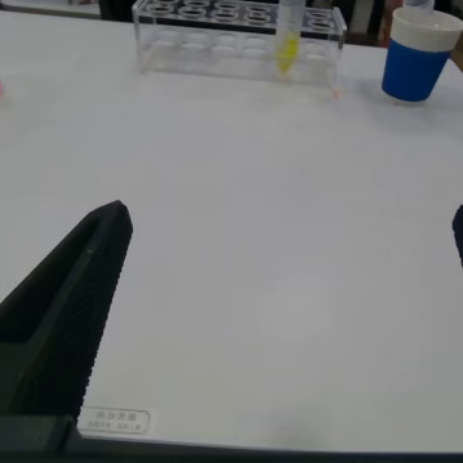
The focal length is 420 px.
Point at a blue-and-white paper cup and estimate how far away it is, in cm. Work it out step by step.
Pixel: (426, 32)
Endpoints: (388, 50), (447, 60)
Apparent span = √((447 − 388)² + (60 − 50)²) = 60 px
True span ≈ 6.4 cm
Distance from the camera = focal length × true span / apparent span = 420 × 6.4 / 60 = 44.8 cm
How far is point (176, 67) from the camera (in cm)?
51.0
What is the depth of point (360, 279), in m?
0.291
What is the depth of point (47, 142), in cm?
38.1
